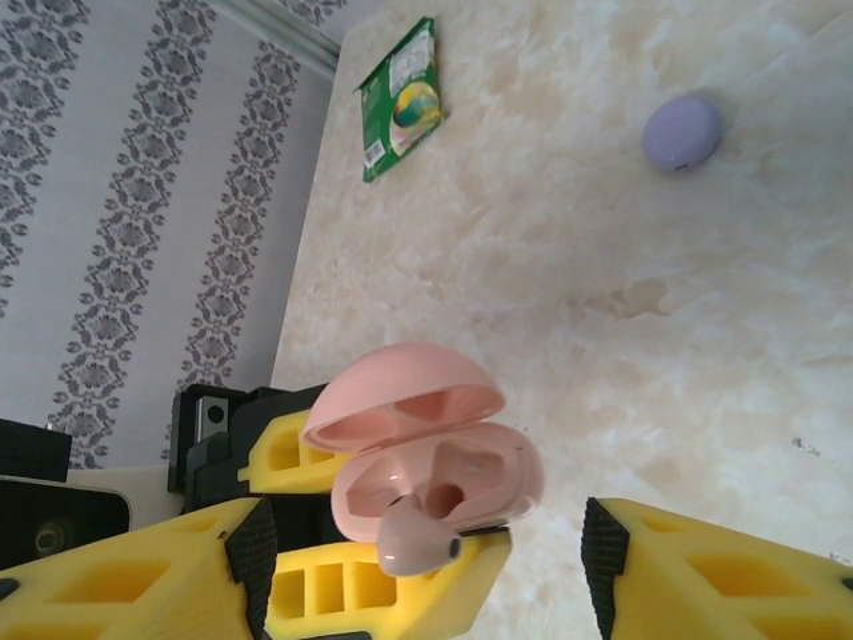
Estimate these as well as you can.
Measured in real life, the narrower of the earbud and the lilac round disc is the earbud.
In image terms, the vertical direction the earbud must move to reach the lilac round disc is up.
Horizontally in the image, the lilac round disc is, relative to the earbud, to the right.
the depth move for the lilac round disc to reach the earbud, relative to the camera, is closer
